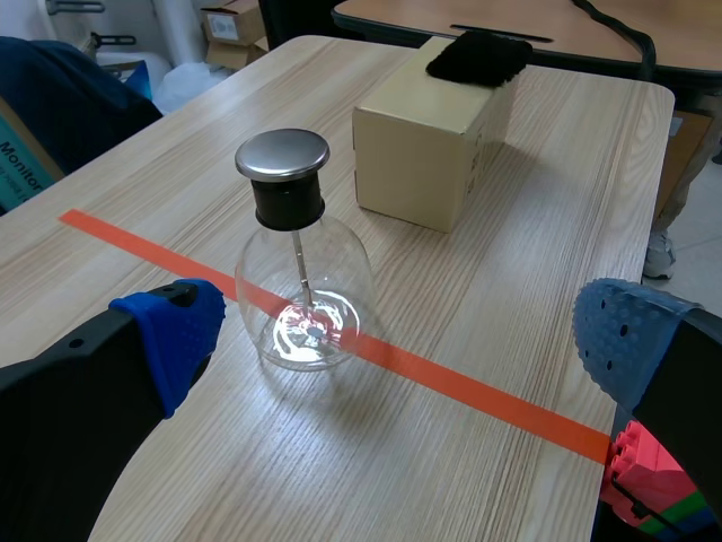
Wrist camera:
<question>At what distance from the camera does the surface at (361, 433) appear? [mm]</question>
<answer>The surface at (361, 433) sits about 287mm away.</answer>
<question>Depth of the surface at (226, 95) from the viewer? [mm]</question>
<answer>I'd say 611mm.</answer>
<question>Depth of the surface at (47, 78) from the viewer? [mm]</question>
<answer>Depth: 515mm.</answer>
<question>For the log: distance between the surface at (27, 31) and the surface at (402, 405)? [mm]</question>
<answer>About 2017mm apart.</answer>
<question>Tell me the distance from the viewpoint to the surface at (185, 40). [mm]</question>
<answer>2137mm from the camera.</answer>
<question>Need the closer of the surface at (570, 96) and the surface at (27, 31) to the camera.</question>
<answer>The surface at (570, 96) is closest.</answer>
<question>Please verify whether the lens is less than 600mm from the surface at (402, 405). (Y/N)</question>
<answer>Y</answer>
